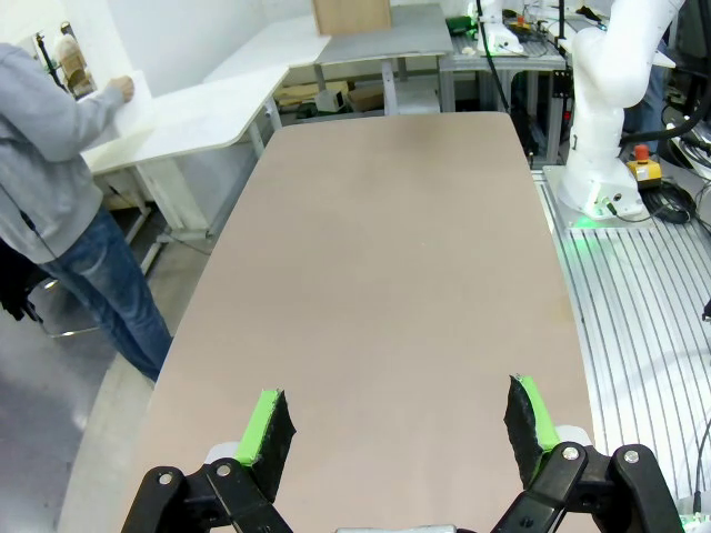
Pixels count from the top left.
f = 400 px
<question>the depth at the spot at (537,486)? Answer in a sentence.</question>
<answer>The picture puts the spot at (537,486) at a depth of 7.5 cm.</answer>
<question>Depth of the tan tabletop at (389,245) from the viewer? Answer in a sentence.</question>
<answer>The estimated depth of the tan tabletop at (389,245) from the camera is 66.1 cm.</answer>
<question>Could you work out the distance between the tan tabletop at (389,245) and the spot at (100,389)? Answer in a sentence.</question>
<answer>Between the tan tabletop at (389,245) and the spot at (100,389), the distance is 182.0 cm.</answer>
<question>Is the spot at (100,389) less than 300 cm out from the lens? Return a boolean.</question>
<answer>true</answer>
